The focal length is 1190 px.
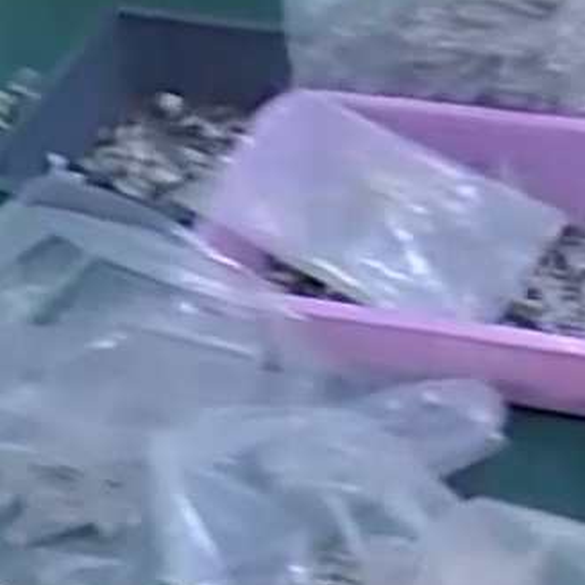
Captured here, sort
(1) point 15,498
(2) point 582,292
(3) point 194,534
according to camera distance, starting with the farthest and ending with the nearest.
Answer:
(2) point 582,292, (1) point 15,498, (3) point 194,534

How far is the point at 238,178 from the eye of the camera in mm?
755

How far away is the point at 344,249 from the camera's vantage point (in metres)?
0.724

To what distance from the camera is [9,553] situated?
61.4 centimetres

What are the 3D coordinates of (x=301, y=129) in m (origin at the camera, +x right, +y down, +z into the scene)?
(0.006, -0.105, 0.793)

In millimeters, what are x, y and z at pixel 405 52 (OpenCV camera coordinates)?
(75, -158, 814)

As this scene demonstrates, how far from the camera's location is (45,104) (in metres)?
0.958

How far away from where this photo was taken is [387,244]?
736 mm

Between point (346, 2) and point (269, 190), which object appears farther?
point (346, 2)

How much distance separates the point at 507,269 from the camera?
2.405 ft

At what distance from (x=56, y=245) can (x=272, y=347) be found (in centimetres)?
13.0

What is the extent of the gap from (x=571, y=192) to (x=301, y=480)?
33.4 centimetres

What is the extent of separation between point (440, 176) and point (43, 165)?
0.278 meters

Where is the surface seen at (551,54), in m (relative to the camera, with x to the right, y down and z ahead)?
(0.164, -0.149, 0.767)

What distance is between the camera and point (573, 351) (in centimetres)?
62.0

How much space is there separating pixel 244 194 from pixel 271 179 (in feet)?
0.074

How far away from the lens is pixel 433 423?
0.614 meters

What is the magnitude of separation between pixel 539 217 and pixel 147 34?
13.97 inches

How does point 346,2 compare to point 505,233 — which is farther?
point 346,2

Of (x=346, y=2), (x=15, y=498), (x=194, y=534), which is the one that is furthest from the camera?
(x=346, y=2)

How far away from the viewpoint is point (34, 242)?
65.5 cm

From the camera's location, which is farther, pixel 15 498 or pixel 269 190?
pixel 269 190

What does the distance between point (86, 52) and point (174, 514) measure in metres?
0.540
